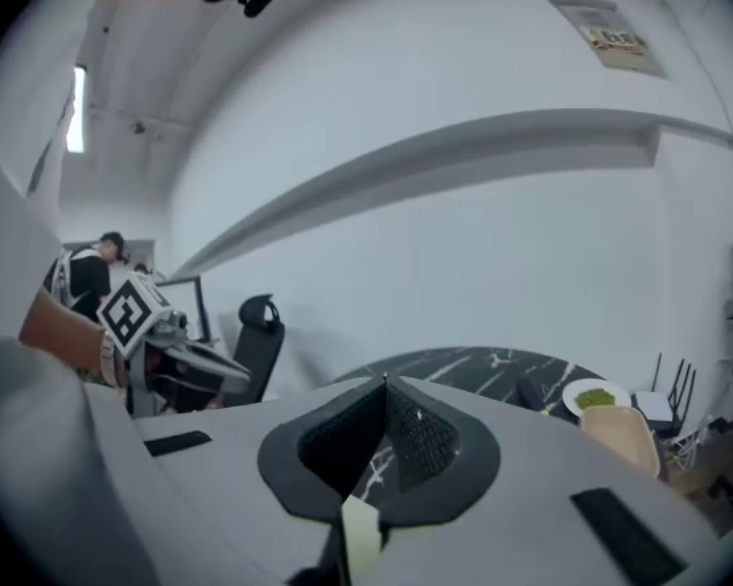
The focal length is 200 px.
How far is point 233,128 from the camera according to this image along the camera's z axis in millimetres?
1107

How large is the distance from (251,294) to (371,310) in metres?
0.999

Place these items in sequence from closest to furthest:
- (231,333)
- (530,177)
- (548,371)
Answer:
(548,371) < (530,177) < (231,333)

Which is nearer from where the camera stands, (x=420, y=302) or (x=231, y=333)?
(x=420, y=302)

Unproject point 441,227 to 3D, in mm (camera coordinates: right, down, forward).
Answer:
(279, -243, 684)

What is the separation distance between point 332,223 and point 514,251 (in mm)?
788

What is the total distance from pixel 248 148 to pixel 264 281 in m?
0.877

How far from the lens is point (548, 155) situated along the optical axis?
0.440 metres

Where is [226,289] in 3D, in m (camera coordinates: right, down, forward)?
(-1.244, -0.016, 1.595)

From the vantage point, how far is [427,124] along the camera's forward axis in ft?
1.649

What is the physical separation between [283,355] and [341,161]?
1203 millimetres

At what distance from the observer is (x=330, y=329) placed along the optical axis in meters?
1.031

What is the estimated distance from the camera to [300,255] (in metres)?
1.063

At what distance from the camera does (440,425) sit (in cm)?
6.4

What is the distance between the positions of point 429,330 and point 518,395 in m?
0.429

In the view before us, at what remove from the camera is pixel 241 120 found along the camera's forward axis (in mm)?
1045

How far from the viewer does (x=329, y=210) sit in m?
0.920

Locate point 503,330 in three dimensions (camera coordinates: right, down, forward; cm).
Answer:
(49.6, 14.4, 62.6)

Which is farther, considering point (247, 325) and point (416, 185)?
point (247, 325)

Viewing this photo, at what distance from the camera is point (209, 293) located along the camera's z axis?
184.8 centimetres

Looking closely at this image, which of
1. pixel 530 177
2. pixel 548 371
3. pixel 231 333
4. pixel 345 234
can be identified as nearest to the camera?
pixel 548 371

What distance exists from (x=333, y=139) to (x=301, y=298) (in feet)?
2.674
